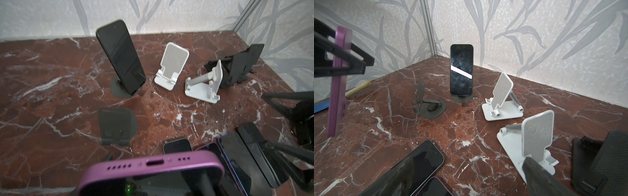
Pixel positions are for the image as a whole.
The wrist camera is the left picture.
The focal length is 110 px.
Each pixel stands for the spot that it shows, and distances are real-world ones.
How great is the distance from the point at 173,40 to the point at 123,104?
36.3 cm

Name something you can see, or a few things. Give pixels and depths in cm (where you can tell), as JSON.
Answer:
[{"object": "purple phone", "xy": [151, 167]}, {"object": "dark stand", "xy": [117, 125], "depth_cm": 20.0}]

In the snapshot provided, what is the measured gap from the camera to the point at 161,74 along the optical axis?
35.1 centimetres

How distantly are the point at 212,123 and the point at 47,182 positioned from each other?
0.40 meters

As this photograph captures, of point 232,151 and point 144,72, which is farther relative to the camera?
point 144,72

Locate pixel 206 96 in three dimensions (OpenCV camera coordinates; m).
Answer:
(0.166, -0.002, 0.361)

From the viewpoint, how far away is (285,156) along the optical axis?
15.6 centimetres

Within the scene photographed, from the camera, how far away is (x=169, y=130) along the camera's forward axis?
0.961 feet

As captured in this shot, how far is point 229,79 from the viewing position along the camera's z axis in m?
0.38

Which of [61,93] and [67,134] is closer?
[67,134]

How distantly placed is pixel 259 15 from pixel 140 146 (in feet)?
2.75

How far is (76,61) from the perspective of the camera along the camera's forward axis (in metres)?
0.34

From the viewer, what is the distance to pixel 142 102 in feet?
1.04

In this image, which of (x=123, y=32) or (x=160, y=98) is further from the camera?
(x=160, y=98)

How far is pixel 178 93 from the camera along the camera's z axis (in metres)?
0.36

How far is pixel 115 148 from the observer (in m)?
0.25

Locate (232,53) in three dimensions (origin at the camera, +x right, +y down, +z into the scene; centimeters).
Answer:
(36.9, -20.0, 53.2)

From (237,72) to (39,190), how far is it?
56.5cm
